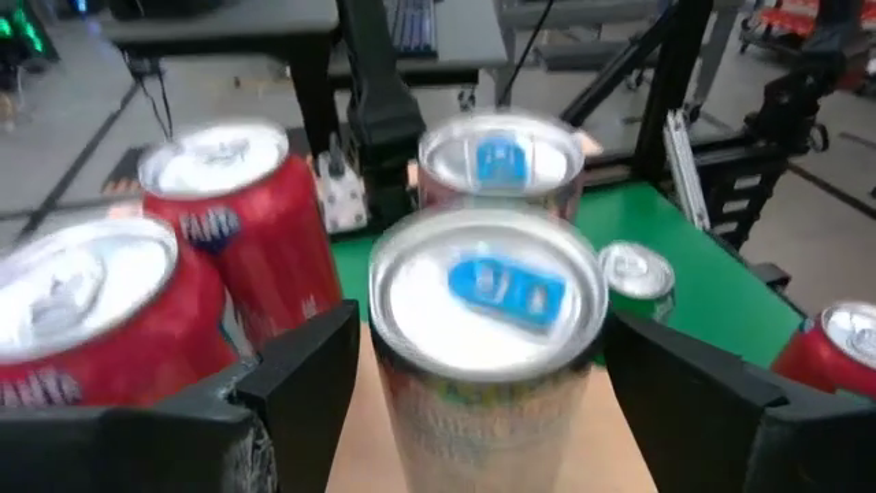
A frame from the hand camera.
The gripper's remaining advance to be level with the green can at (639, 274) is 19.6 cm.
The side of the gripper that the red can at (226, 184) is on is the left.
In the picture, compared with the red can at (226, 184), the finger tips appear lower.
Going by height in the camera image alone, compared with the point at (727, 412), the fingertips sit higher.
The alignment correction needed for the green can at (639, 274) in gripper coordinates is 13.1 cm right and 6.8 cm down.
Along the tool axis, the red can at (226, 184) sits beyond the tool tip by 5.7 cm.
